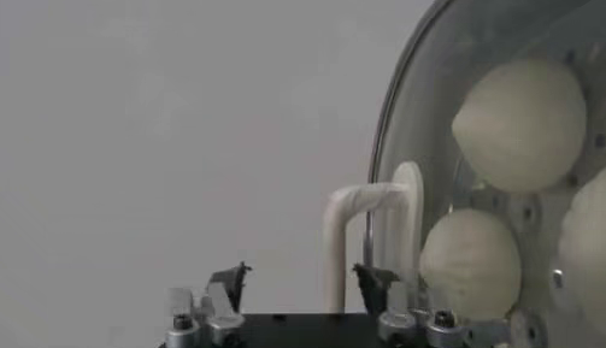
In terms of distance from the camera, does the spot at (352, 249) exceed the spot at (518, 248)?
yes
So how far is the spot at (7, 62) from the spot at (352, 249)? A rough figure will do. Tell me briefly.
Roughly 48 centimeters in a straight line.
what depth is the spot at (95, 124) at
A rough figure will do. Tell me briefly.
It's 46 centimeters away.
From where this photo was taken, how far away is the spot at (266, 135)? A rough figure will do. Tell me briefly.
50 centimeters or so.
